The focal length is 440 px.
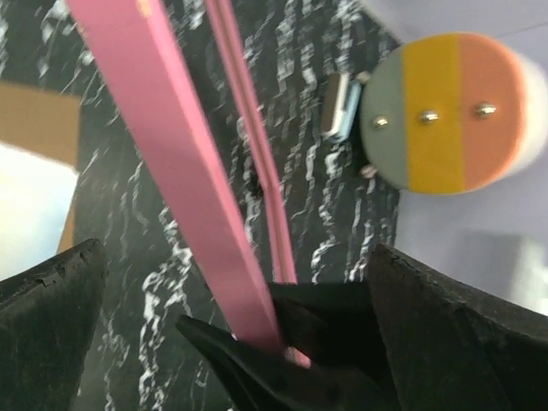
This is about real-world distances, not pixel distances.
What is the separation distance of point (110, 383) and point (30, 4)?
1.195ft

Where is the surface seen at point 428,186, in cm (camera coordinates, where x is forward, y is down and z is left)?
(66.8, -2.9, -22.9)

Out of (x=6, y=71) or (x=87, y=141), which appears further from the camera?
(x=87, y=141)

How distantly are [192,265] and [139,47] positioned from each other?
0.399 metres

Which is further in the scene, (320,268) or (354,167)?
(354,167)

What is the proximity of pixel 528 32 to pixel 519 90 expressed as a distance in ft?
1.101

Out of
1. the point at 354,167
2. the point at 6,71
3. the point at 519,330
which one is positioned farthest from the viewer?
the point at 354,167

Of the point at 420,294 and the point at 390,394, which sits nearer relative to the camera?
the point at 420,294

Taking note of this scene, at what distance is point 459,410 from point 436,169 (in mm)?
607

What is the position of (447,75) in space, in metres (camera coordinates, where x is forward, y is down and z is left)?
(0.626, -0.182, -0.242)

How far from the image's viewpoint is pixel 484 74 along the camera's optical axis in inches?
23.46

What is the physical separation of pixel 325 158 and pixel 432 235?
1.060 ft

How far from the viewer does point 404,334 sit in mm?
120

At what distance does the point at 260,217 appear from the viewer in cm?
58.5

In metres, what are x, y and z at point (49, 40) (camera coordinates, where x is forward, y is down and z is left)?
(0.379, -0.150, 0.203)

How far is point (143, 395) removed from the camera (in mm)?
459

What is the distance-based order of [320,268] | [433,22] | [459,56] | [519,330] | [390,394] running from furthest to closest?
1. [433,22]
2. [320,268]
3. [459,56]
4. [390,394]
5. [519,330]

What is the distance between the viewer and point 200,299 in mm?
513

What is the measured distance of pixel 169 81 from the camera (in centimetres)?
13.3

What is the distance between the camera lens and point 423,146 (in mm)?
663

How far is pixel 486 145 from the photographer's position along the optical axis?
1.996 feet

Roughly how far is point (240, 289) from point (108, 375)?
0.306 m

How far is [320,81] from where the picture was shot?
26.71 inches
